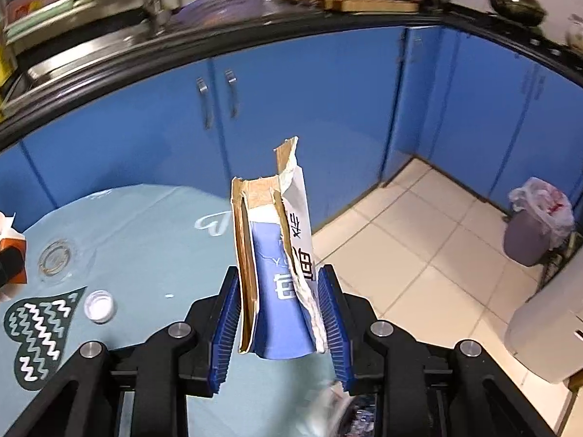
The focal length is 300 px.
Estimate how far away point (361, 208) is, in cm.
122.0
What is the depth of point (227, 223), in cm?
38.9
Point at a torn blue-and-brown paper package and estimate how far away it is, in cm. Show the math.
Position in the image: (273, 239)
Endpoints: (237, 255), (311, 245)
Apparent size = sqrt((311 - 237)^2 + (255 - 245)^2) = 75 px
True size ≈ 2.9 cm
Depth = focal length * true size / apparent size = 300 * 2.9 / 75 = 11.6 cm
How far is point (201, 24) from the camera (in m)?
0.625
